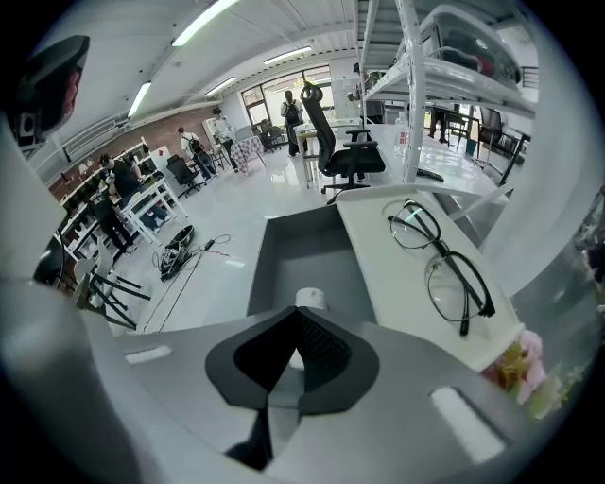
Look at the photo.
Checking: how far is the spot at (374, 128) from the open grey box at pixel (312, 250)? (Unit: cm) No need to be exact. Use a full sentence.
Taking depth into account, the spot at (374, 128) and the open grey box at pixel (312, 250) are 192 centimetres apart.
In this photo, does the spot at (374, 128) lie less than 300 centimetres from the point the shot was taken from? Reply YES or NO.
YES.
Distance from the spot at (420, 287) to the spot at (407, 319)? (Unit: cm) No need to be exact. Use a full sentence.
The segment joining the spot at (407, 319) and the spot at (420, 287) has a length of 3 centimetres.
